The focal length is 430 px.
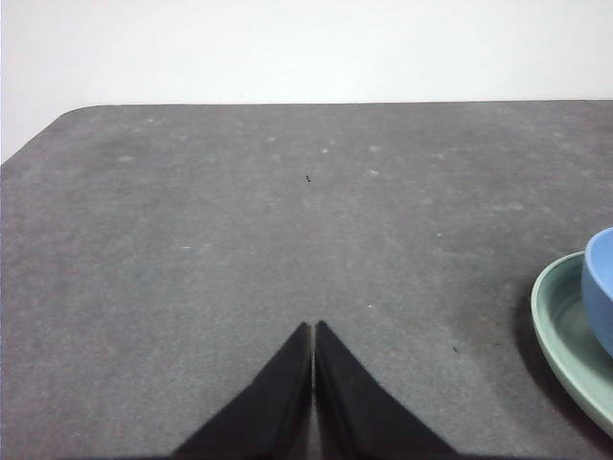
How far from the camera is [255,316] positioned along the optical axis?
0.293 metres

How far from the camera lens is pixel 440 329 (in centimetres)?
28.7

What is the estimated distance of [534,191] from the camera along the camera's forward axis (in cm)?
46.0

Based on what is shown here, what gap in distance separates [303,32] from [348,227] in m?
0.390

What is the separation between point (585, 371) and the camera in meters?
0.259

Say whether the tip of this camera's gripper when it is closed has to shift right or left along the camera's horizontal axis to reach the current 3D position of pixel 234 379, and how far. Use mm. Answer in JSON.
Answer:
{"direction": "left", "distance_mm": 47}

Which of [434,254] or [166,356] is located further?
[434,254]

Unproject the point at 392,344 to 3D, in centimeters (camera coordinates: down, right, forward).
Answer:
(7.2, 4.9, 27.4)

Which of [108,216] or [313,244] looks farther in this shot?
[108,216]

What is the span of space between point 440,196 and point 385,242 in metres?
0.110

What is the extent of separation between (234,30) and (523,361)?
0.577 metres

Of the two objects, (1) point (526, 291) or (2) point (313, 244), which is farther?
(2) point (313, 244)

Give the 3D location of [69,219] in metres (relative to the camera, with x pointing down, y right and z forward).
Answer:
(-0.009, -0.219, 0.393)

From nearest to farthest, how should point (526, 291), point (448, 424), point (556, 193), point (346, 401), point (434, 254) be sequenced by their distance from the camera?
1. point (346, 401)
2. point (448, 424)
3. point (526, 291)
4. point (434, 254)
5. point (556, 193)

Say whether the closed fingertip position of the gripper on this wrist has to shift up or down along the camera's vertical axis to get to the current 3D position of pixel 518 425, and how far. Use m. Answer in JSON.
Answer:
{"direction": "down", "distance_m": 0.073}

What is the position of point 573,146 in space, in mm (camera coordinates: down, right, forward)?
(-110, 338, 569)

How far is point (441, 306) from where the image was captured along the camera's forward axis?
30.6cm

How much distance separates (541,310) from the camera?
28.4 cm

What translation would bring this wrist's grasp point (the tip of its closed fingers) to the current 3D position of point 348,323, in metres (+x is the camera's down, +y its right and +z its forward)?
(0.032, 0.022, 0.166)

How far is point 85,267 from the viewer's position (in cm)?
33.4

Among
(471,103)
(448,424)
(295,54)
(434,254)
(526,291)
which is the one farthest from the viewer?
(471,103)

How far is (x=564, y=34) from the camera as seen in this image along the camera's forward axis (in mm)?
691

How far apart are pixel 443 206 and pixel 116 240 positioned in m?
0.301

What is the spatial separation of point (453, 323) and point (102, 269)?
0.849ft

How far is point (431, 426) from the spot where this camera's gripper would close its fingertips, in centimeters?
14.1

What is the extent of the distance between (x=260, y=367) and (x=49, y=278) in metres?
0.182

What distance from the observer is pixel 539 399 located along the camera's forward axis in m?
0.243
